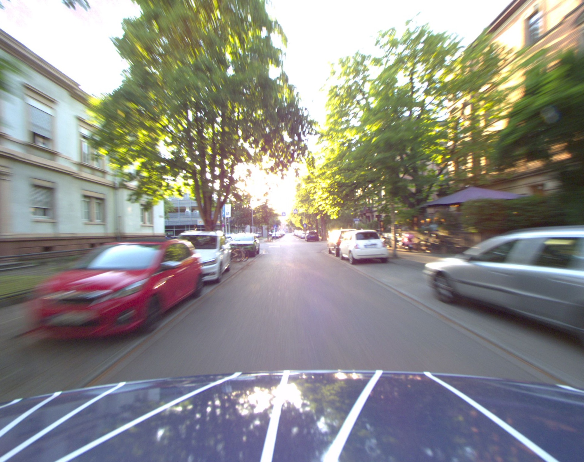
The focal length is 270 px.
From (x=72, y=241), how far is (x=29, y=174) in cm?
386

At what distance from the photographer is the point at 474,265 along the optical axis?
184 inches

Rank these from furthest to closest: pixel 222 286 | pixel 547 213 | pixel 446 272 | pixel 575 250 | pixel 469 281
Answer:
1. pixel 547 213
2. pixel 222 286
3. pixel 446 272
4. pixel 469 281
5. pixel 575 250

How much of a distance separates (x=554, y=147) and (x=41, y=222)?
1944 cm

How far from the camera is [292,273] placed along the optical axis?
35.3 feet

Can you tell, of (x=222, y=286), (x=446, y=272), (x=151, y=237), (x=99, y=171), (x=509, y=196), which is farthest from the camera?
(x=151, y=237)

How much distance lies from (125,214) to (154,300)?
17.5 m

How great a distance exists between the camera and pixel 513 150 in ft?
27.0

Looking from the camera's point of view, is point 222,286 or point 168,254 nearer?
point 168,254

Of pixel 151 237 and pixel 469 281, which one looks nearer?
pixel 469 281

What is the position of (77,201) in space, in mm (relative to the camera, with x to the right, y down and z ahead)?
(-12259, -1641, 15368)

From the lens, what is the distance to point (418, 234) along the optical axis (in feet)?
56.6

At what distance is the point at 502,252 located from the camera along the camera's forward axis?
14.1ft

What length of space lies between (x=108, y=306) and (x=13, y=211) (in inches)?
484

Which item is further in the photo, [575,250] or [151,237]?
[151,237]

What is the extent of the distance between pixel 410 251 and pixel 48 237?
63.1ft

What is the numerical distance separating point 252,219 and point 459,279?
142 ft

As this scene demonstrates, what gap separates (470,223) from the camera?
12.1 meters

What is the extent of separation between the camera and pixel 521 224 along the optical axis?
1137cm

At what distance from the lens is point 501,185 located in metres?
19.5

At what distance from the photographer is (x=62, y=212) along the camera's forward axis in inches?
550

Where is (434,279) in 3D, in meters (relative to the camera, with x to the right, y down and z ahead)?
(2.89, 0.99, 5.63)

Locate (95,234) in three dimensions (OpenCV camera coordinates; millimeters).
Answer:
(-12244, 251, 16734)
